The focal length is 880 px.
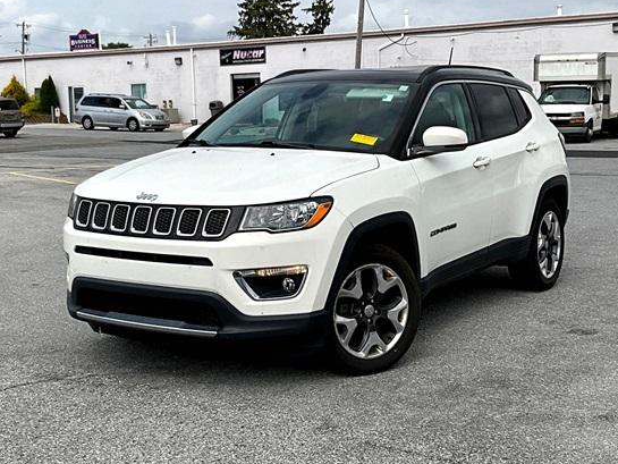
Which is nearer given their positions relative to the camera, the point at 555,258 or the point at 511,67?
the point at 555,258

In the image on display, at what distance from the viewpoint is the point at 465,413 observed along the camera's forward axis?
14.4 feet

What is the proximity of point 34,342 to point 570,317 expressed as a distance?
370cm

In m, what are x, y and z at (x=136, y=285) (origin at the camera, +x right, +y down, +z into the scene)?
(-0.89, 0.28, 4.59)

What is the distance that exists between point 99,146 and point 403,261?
25.2m

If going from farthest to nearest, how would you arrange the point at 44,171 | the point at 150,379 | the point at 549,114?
the point at 549,114, the point at 44,171, the point at 150,379

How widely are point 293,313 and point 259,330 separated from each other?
195 millimetres

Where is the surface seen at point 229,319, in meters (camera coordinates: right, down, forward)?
(-0.40, 0.44, 4.48)

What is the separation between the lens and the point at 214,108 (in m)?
7.56

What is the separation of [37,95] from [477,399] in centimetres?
5536

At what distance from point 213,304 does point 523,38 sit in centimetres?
3703

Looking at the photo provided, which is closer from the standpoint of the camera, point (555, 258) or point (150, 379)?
point (150, 379)

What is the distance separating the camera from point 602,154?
2316 centimetres

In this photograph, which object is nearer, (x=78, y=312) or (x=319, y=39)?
(x=78, y=312)

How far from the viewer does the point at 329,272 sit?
4625mm

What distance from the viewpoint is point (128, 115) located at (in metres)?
41.8

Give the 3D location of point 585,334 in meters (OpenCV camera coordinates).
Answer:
(1.83, 0.68, 5.85)

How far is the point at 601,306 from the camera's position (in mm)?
6608

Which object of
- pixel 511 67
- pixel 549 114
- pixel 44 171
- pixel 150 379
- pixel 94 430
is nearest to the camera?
pixel 94 430

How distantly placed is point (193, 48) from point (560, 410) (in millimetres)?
46823

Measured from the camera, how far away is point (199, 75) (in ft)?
162

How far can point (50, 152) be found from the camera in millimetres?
26131

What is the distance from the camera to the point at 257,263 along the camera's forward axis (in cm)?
444
